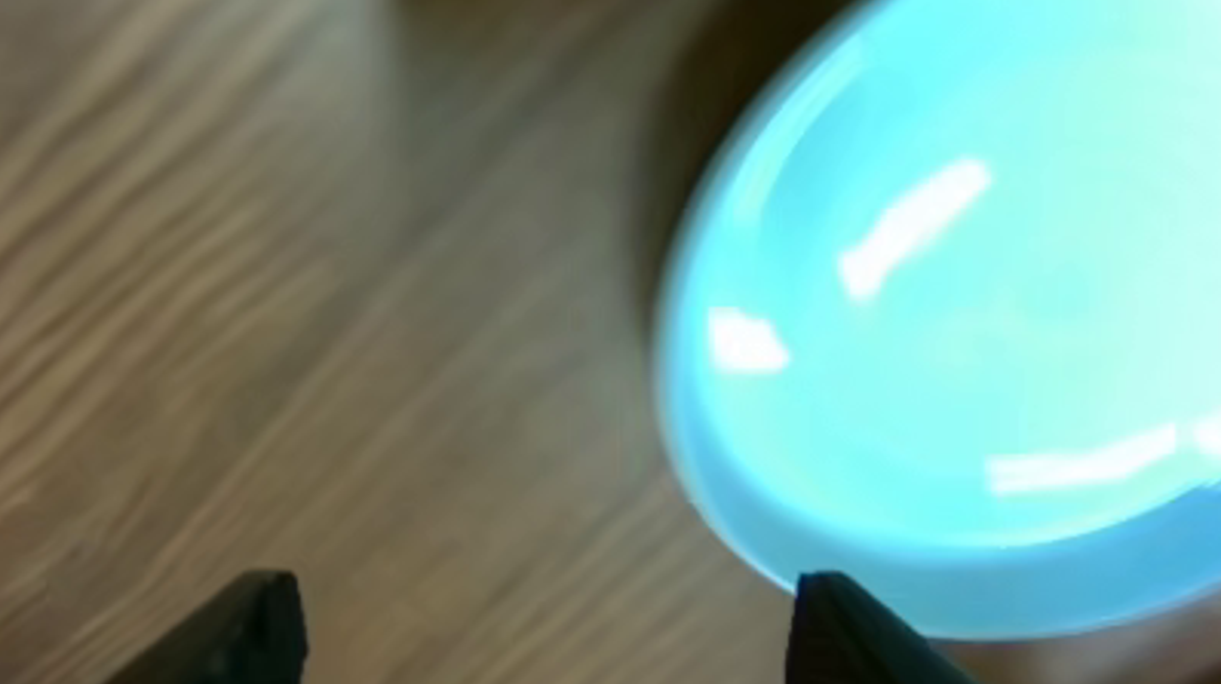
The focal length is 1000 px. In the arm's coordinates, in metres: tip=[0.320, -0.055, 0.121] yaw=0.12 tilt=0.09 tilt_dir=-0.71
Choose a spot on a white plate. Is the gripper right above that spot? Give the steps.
White plate: at (1093, 280)
Going straight down, the gripper lands at: (492, 141)
Offset right in the image ~ 0.139 m
Offset up in the image ~ -0.036 m
Image right, in the arm's axes = (cos(yaw), sin(yaw)) = (cos(0.12), sin(0.12)) = (0.993, 0.120)
Image up, in the arm's axes = (-sin(yaw), cos(yaw)) = (-0.120, 0.993)
Move = offset right * image right + offset up * image up = 0.139 * (0.993, 0.120) + (-0.036) * (-0.120, 0.993) = (0.142, -0.019) m
Goal = tip + move = (0.320, -0.055) + (0.142, -0.019) = (0.462, -0.074) m
Distance to move = sqrt(0.142**2 + (-0.019)**2) = 0.143 m
Lined up (within 0.02 m)? 0.143 >= 0.02, so no
